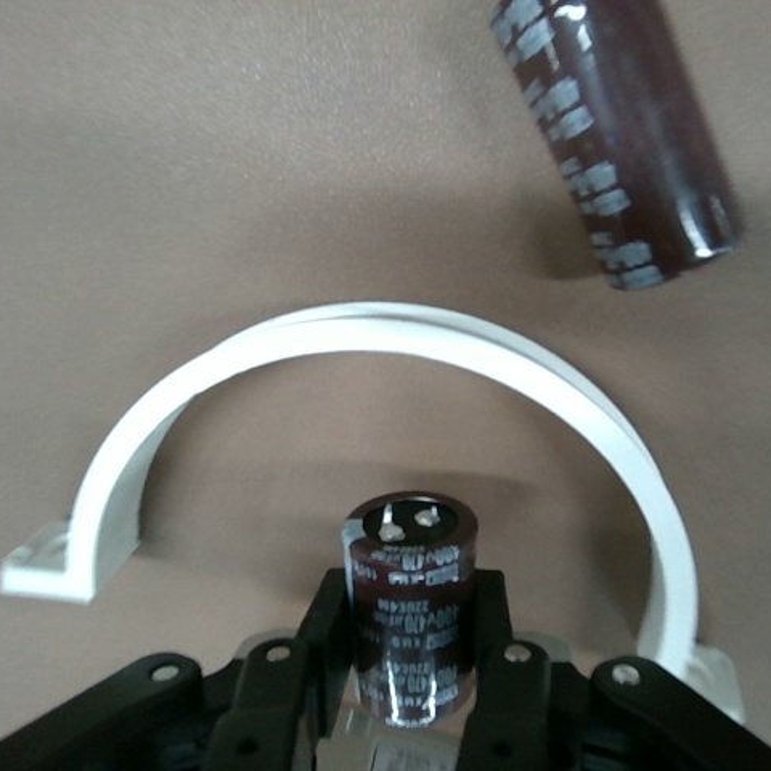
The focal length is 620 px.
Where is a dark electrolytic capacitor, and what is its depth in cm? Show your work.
Position in the image: (601, 73)
Edge pixels: (554, 155), (692, 92)
Size in the image = sqrt((692 - 554)^2 + (155 - 92)^2) = 152 px
Actual size: about 2.9 cm
Distance from the camera = focal length * actual size / size in the image = 620 * 2.9 / 152 = 11.8 cm
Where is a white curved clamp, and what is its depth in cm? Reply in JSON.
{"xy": [66, 562], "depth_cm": 16.2}
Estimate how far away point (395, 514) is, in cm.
14.8
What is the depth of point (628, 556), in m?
0.174
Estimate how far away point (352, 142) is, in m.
0.143
